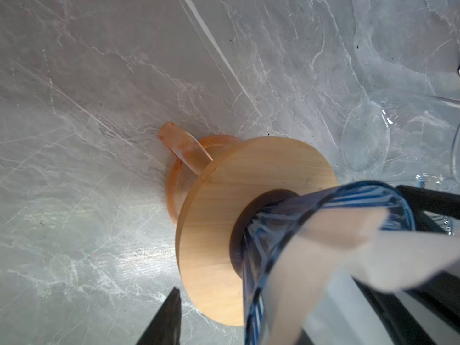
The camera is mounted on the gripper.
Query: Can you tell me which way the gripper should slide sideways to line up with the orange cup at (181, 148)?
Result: Left
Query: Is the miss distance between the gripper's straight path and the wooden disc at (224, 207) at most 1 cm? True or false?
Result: False
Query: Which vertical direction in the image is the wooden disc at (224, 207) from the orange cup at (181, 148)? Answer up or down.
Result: Down
